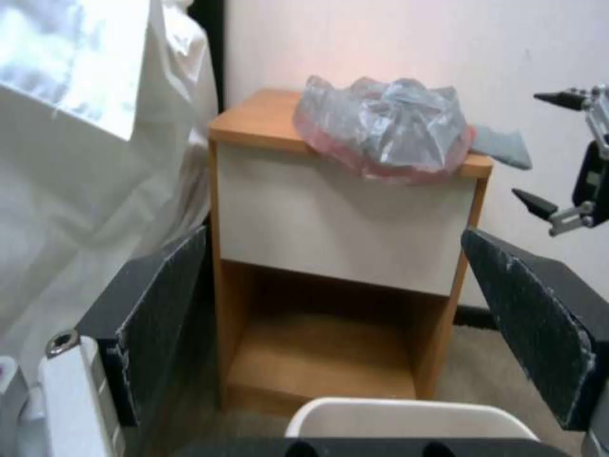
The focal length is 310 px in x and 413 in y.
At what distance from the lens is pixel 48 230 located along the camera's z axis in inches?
8.90

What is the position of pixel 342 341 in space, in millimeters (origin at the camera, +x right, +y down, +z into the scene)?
(82, 190, 699)

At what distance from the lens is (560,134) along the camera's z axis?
0.685 metres

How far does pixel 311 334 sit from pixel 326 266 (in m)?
0.263

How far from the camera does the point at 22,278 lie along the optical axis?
0.209m

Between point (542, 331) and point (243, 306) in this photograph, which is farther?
point (243, 306)

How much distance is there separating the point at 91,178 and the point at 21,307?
85 millimetres

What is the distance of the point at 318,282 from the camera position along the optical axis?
2.783 feet

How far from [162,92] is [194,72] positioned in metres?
0.274

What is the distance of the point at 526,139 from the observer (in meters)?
0.699

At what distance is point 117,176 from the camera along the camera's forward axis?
0.905 feet

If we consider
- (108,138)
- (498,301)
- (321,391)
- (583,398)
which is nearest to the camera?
(583,398)

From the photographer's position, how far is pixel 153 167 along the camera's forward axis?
1.021 ft

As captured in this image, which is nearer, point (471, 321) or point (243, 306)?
point (243, 306)

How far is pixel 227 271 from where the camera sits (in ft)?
1.778

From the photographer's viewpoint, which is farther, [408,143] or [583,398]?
[408,143]

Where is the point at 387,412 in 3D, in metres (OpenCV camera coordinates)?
(0.088, 0.148, 0.334)

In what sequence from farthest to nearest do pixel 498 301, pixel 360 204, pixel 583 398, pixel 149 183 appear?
pixel 360 204 → pixel 149 183 → pixel 498 301 → pixel 583 398

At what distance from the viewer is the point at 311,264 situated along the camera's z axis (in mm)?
488

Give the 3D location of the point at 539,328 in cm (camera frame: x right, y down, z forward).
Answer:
(6.2, 2.0, 8.2)

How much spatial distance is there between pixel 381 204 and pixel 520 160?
19.8cm

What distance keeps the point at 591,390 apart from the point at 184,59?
53.7 centimetres

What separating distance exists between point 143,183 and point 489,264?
30.6cm
